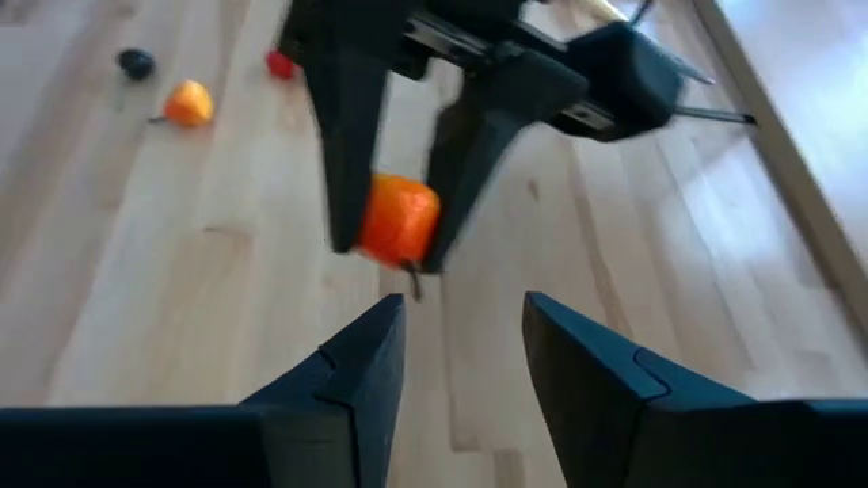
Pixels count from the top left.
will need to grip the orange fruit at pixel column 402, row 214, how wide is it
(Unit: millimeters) 20
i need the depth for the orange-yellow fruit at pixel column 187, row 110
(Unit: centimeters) 32.6
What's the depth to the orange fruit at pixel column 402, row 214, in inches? 5.0
